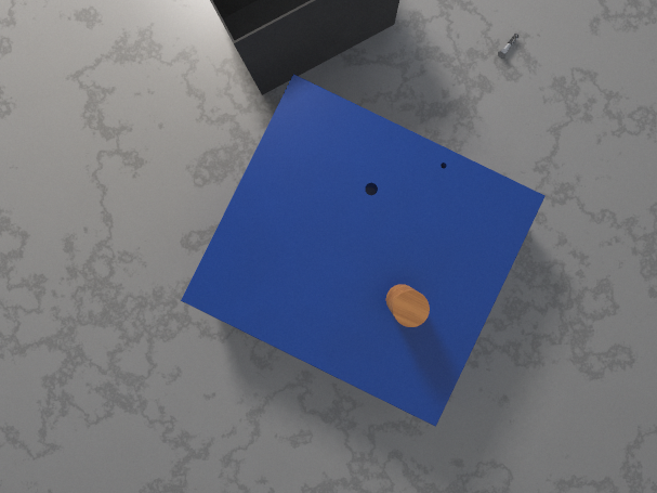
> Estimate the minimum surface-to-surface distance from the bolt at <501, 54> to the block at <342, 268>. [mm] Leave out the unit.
119
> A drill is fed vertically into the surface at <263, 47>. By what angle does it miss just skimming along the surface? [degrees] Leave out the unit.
0
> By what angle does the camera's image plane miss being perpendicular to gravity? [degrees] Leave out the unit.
3
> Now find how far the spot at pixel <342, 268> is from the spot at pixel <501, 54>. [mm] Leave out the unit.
247
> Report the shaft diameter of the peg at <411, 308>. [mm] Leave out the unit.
24
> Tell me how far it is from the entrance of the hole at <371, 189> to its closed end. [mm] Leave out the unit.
16
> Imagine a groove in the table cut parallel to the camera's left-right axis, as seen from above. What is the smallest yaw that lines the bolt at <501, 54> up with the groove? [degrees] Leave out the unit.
51
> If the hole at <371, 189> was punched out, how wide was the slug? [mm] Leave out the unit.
10
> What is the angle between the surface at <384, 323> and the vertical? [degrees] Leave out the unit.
90
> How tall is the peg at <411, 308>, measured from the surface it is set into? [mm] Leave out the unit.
36
